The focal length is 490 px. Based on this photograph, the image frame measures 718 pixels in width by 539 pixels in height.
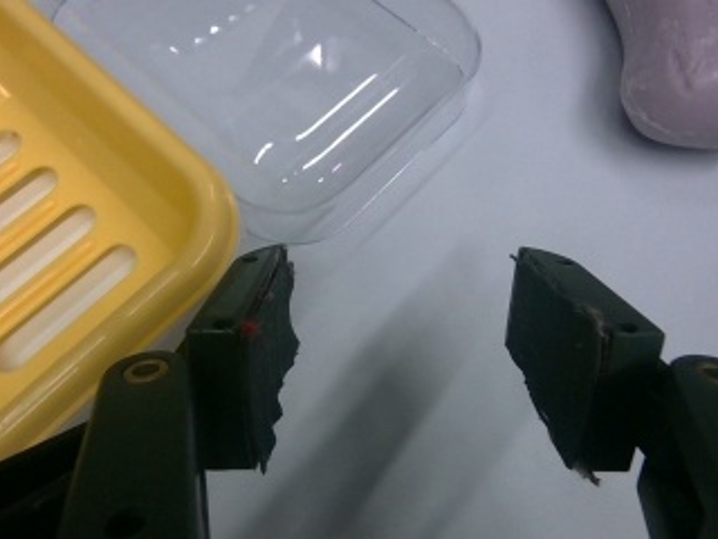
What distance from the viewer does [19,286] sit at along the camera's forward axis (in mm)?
127

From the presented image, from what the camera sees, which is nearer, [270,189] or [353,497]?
[353,497]

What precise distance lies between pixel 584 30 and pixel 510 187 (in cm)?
7.5

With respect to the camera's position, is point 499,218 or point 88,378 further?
point 499,218

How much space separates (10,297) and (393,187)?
0.110 metres

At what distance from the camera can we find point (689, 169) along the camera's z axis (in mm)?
160

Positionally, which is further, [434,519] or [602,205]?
[602,205]

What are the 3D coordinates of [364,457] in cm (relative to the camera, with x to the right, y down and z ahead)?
(0.1, 4.8, 12.5)

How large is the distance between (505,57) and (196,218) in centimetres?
12.5

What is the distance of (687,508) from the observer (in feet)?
0.202

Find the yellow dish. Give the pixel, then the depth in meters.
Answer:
(25,259), 0.129 meters

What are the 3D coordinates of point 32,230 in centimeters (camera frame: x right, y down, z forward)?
(-8.9, -1.1, 13.1)

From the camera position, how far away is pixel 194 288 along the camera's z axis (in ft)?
0.343

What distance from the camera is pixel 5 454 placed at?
9.1 centimetres

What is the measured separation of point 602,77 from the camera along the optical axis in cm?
17.1

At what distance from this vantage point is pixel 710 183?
0.159 m

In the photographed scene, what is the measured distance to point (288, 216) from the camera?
14.6cm

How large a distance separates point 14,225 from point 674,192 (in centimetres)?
19.8
